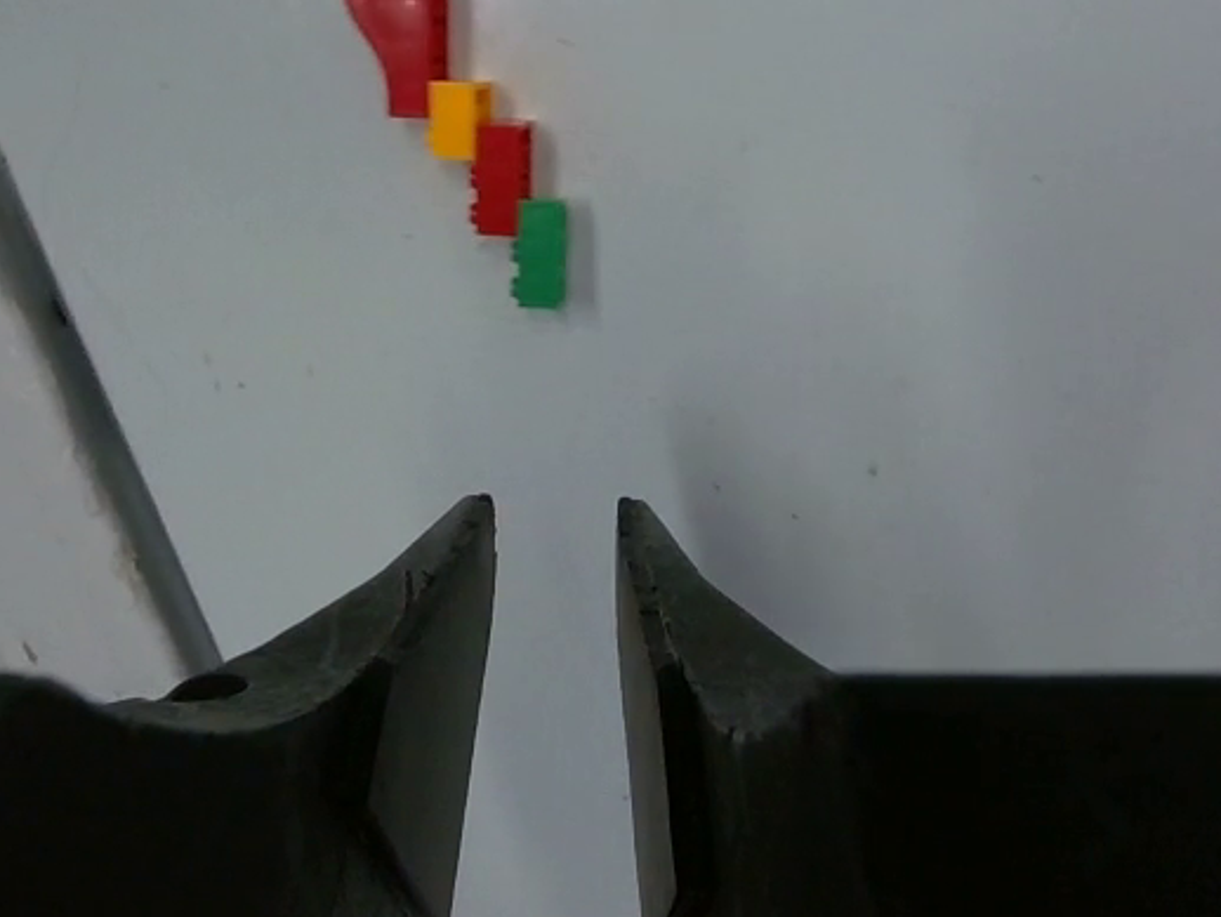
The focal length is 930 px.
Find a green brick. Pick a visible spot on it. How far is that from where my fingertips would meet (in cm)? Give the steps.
Where the fingertips would meet: pixel (551, 520), depth: about 14.9 cm
Green brick: pixel (543, 243), depth: about 20.3 cm
Ahead = object depth - fingertip depth = 20.3 - 14.9 = 5.4 cm
Right of the fingertips: about -0.4 cm
Down from the fingertips: about -5.4 cm
Distance = sqrt(ahead^2 + right^2 + down^2) = sqrt(5.4^2 + (-0.4)^2 + (-5.4)^2) = 7.6 cm
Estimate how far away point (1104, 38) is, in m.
0.185
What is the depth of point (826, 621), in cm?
24.2
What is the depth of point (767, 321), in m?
0.216
